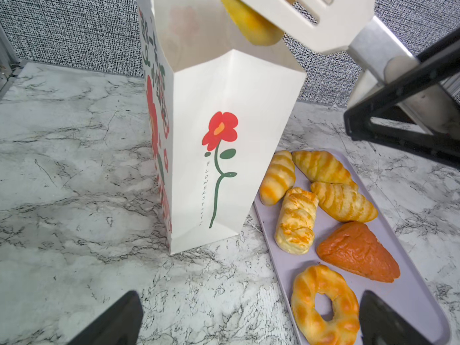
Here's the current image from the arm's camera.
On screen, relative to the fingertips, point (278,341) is lower.
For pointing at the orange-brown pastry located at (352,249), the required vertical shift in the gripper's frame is down.
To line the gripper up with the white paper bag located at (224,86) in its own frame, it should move 0.6 in to the left and 2.7 in up.
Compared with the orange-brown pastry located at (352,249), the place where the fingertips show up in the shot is lower.
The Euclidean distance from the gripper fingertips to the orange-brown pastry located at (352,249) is 12.8 in.
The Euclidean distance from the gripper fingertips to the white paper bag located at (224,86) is 5.2 in.
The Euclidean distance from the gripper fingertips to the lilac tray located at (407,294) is 16.7 in.
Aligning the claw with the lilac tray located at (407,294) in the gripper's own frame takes 11.0 in to the right and 10.1 in down.
